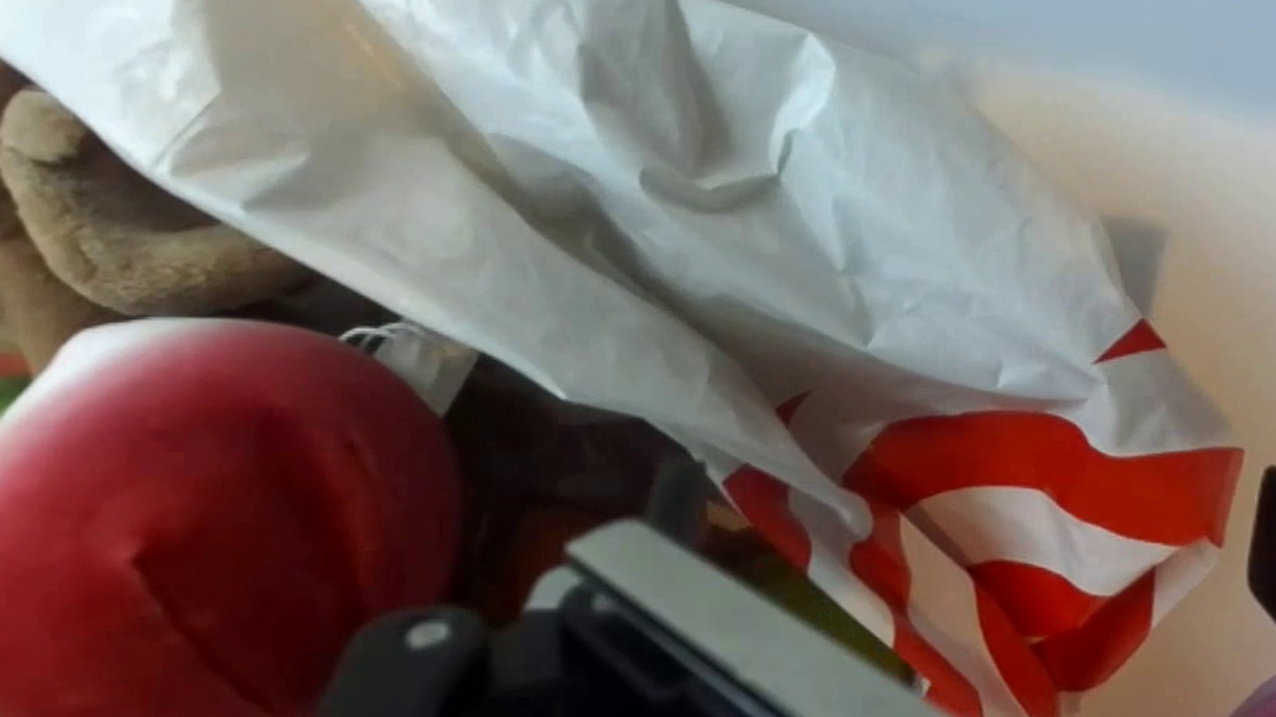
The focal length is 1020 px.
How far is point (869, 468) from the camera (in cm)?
26.5
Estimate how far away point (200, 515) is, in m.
0.166
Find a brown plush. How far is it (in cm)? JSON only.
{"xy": [95, 251], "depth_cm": 21.5}
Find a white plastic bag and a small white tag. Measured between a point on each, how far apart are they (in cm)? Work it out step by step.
White plastic bag: pixel (647, 189), depth ~ 20.4 cm
Small white tag: pixel (424, 356), depth ~ 21.3 cm
Difference across the image ~ 5.8 cm
Depth difference = 21.3 - 20.4 = 0.9 cm
Straight-line distance = sqrt(difference across the image**2 + depth difference**2) = sqrt(5.8**2 + 0.9**2) = 5.9 cm
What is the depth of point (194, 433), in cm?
16.8
